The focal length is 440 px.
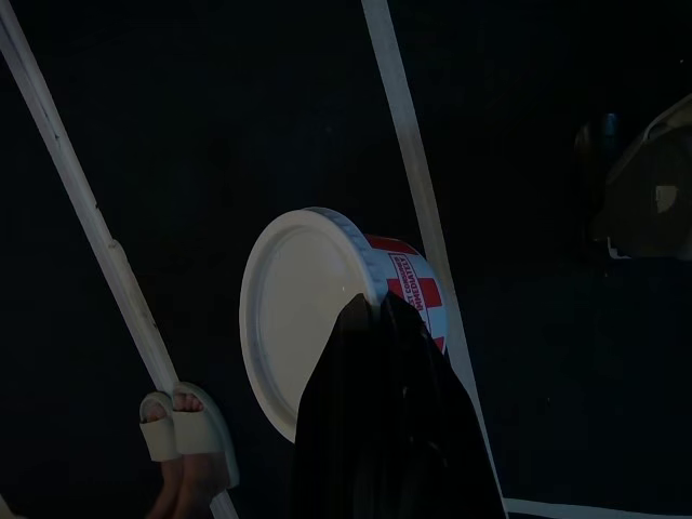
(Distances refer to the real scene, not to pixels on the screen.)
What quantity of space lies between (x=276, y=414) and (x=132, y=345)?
2.793 feet

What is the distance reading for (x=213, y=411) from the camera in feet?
2.78

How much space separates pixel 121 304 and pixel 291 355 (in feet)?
2.80

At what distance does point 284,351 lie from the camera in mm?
152

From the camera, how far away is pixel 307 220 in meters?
0.13

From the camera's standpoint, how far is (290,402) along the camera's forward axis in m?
0.15

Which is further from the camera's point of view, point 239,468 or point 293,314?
point 239,468

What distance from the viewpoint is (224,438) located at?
0.85 m

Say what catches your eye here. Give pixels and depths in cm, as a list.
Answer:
- round white tub [303,314]: 14.5 cm

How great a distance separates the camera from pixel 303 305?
0.14 meters

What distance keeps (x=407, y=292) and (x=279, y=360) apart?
58mm

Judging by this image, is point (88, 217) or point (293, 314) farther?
point (88, 217)

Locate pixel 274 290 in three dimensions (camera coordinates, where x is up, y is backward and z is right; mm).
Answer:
(-11, -154, -27)

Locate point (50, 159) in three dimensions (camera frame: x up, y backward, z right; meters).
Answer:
(0.191, -0.824, -0.568)

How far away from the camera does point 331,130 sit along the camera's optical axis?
0.60m

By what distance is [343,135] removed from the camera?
0.60m

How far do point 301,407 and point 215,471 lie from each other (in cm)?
88.6
